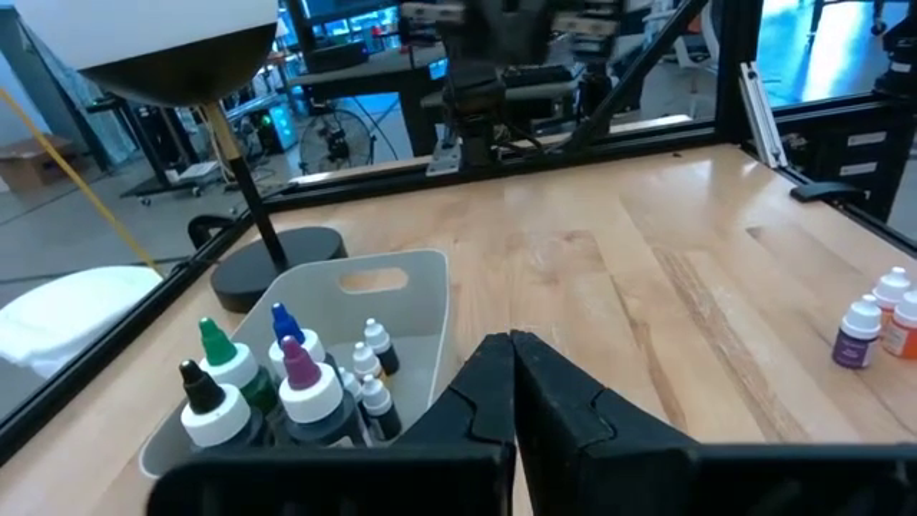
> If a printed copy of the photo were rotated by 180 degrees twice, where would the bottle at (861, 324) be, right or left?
right
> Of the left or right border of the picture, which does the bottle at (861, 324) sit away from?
left
